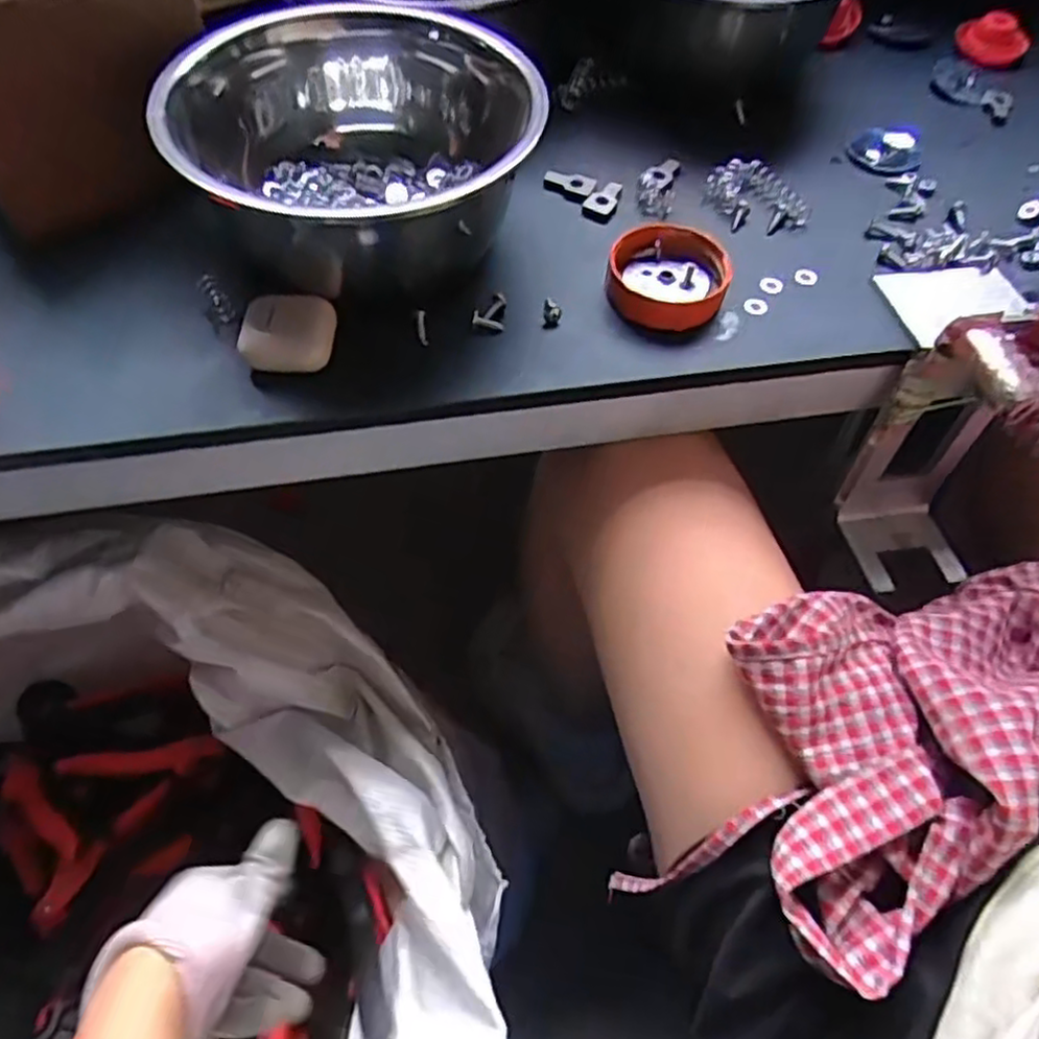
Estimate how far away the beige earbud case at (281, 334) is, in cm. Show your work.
Edge pixels: (237, 334), (336, 334)
Physical span ≈ 4.9 cm
Span in the image = 336 - 237 = 99 px
Focal length ≈ 720 px
Depth = focal length * physical span / span in the image = 720 * 4.9 / 99 = 35.6 cm
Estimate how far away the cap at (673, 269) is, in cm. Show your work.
Edge pixels: (604, 278), (732, 278)
Physical span ≈ 6.9 cm
Span in the image = 732 - 604 = 128 px
Depth = focal length * physical span / span in the image = 720 * 6.9 / 128 = 38.8 cm
